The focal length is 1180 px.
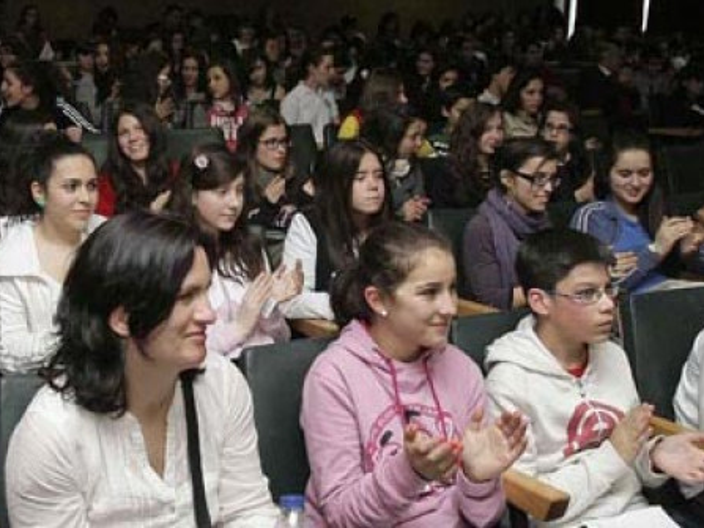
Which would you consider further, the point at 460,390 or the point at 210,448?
the point at 460,390

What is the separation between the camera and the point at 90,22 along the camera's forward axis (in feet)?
54.5

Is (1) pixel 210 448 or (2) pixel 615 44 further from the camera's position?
(2) pixel 615 44

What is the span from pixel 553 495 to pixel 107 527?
2.58 ft

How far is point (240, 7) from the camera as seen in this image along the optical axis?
17.3m

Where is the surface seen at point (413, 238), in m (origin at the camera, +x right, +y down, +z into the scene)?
(0.12, -0.05, 2.29)

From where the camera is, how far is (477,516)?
2114 millimetres

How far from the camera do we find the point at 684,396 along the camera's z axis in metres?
2.83

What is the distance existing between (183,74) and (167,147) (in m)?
3.74

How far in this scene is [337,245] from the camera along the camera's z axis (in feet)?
11.5

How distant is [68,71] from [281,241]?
5453mm

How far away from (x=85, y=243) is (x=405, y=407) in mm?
732

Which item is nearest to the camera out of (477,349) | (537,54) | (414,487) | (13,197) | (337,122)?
(414,487)

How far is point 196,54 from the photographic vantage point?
29.4 feet

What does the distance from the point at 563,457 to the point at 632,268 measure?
4.74 ft

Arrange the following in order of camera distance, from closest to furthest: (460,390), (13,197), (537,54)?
(460,390) < (13,197) < (537,54)

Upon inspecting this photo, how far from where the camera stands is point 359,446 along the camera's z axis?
220cm

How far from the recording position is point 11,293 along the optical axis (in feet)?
8.94

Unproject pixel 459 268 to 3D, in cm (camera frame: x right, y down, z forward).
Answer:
(34, 2, 388)

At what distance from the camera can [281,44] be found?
1143 cm

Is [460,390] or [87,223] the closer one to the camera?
[460,390]

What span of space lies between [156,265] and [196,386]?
0.93 ft

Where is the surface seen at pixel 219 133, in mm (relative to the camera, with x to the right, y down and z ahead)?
(-648, -642, 5768)
